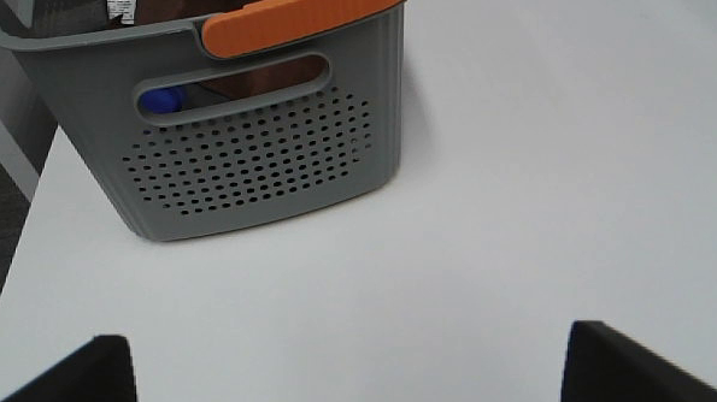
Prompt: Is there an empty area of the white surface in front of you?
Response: Yes, there is.

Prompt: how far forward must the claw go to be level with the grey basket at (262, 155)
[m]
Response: 0.301 m

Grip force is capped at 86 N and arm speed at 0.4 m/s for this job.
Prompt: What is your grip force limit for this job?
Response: 86 N

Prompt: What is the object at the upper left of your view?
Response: A grey plastic basket with holes

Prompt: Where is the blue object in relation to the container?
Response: The blue object is inside the grey basket.

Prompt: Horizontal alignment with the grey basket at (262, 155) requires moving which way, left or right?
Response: left

